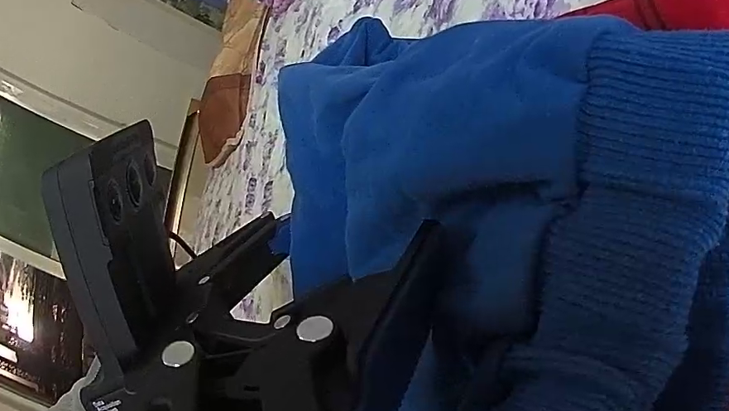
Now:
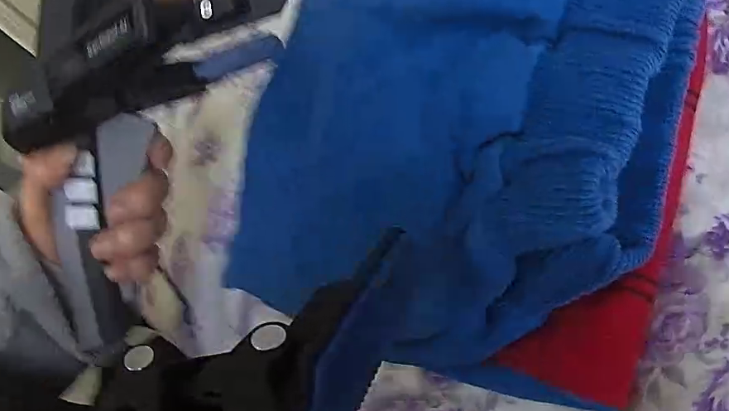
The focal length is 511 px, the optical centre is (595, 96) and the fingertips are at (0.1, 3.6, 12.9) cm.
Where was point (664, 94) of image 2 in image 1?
[727, 247]
